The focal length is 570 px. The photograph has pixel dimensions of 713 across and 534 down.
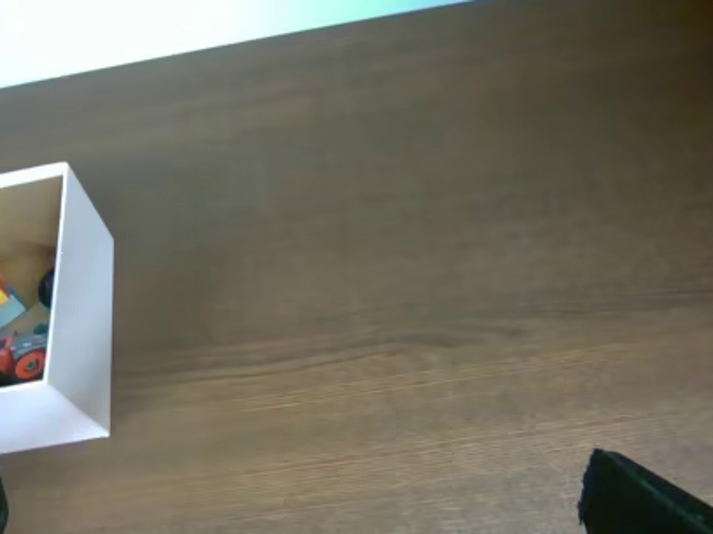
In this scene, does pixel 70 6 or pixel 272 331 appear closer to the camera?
pixel 272 331

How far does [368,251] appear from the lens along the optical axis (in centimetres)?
48.8

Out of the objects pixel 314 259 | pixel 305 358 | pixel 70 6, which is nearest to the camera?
pixel 305 358

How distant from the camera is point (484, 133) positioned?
562mm

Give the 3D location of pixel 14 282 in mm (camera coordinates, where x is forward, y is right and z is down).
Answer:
(466, -302, 14)

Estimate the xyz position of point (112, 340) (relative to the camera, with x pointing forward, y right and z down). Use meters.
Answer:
(0.442, -0.199, 0.060)

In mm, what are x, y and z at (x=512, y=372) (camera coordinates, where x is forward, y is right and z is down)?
(427, 110, 76)

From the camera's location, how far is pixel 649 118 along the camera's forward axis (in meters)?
0.568

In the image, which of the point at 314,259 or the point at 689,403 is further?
the point at 314,259

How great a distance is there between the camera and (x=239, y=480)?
0.382 meters

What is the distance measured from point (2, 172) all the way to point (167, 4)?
25.5cm

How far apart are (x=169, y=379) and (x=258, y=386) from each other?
0.233ft

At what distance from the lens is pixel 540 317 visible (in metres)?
0.452

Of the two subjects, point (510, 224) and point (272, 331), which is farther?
point (510, 224)

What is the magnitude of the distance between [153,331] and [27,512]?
15.8 cm

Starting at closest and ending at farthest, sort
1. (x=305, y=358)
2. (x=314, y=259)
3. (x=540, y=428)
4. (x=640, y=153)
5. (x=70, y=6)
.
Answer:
(x=540, y=428) → (x=305, y=358) → (x=314, y=259) → (x=640, y=153) → (x=70, y=6)

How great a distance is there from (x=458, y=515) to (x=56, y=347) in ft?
0.906

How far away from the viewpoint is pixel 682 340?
440 mm

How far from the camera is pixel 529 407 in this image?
41.3 centimetres

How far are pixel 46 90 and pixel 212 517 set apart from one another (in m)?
0.525

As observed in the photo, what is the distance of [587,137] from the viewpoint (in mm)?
556

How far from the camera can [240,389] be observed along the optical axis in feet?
1.375

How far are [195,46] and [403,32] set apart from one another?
24.1 centimetres
